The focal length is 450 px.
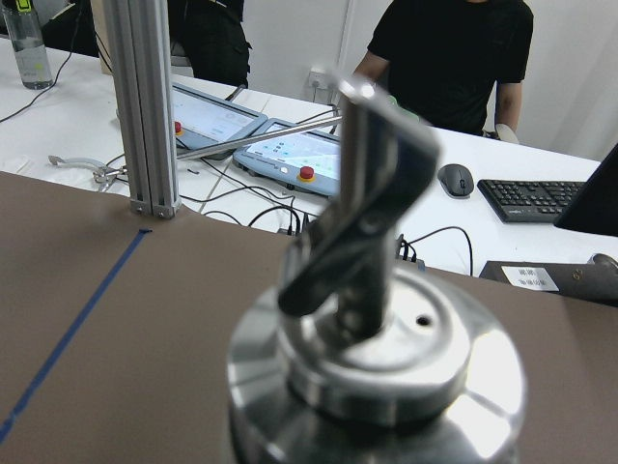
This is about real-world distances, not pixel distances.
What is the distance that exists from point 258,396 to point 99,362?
39.2 centimetres

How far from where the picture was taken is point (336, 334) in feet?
0.512

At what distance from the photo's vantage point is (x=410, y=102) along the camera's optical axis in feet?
5.095

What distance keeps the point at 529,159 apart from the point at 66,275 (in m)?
1.114

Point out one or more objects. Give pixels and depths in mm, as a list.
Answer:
- aluminium post [146,107]: 547 mm

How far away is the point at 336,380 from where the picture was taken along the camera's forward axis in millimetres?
142

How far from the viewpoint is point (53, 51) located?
1.281m

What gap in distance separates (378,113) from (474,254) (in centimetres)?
80.3

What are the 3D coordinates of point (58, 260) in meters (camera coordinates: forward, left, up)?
(0.575, 0.325, -0.039)

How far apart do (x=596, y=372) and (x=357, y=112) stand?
0.595 metres

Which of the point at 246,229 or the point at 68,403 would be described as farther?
the point at 246,229

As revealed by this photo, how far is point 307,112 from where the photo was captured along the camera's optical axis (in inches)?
47.36

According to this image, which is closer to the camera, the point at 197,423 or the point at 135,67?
the point at 197,423

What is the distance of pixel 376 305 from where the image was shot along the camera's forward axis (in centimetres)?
15.2

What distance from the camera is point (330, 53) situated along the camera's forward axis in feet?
7.726

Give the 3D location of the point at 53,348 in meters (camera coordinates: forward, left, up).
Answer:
(0.482, 0.278, -0.128)

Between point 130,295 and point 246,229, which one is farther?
point 246,229

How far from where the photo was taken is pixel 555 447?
18.69 inches
